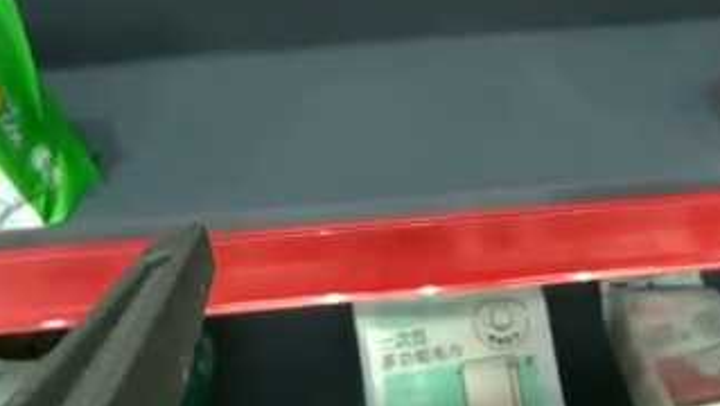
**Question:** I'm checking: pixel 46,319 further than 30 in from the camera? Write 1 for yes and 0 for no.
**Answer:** 0

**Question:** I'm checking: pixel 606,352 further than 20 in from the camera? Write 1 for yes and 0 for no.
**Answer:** 1

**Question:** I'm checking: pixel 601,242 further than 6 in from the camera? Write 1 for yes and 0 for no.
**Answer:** 1

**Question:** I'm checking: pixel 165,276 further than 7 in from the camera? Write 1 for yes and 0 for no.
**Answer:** 0

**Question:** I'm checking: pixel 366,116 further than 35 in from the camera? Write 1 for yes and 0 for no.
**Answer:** 0

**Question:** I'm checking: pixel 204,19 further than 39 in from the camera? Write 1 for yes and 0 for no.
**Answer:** 0

